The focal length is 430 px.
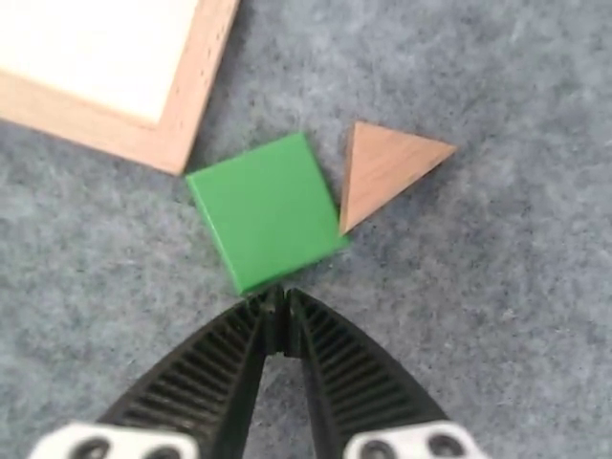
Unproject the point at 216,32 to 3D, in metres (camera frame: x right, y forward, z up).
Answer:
(-0.026, 0.114, 0.052)

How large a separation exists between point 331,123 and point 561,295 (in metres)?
0.099

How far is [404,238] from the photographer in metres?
0.137

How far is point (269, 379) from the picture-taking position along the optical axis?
0.129m

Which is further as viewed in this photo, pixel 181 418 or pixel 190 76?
pixel 190 76

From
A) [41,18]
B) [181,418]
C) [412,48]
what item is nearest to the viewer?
[181,418]

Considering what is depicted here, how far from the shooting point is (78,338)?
0.118m

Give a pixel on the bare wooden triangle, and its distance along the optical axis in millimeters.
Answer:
(382, 167), 126 millimeters

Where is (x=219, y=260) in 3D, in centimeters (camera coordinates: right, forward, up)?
(-2.8, 12.5, -0.9)

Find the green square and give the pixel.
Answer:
[266, 211]

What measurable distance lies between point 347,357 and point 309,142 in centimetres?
6.5

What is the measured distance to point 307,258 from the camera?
12.2cm

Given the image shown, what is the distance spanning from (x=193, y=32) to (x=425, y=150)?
7.2cm

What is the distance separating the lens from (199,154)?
0.407ft

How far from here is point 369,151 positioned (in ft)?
0.412

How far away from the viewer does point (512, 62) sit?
5.61 inches

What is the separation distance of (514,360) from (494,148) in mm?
72

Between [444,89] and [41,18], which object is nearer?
[41,18]

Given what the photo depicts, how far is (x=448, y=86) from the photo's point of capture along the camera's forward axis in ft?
0.456
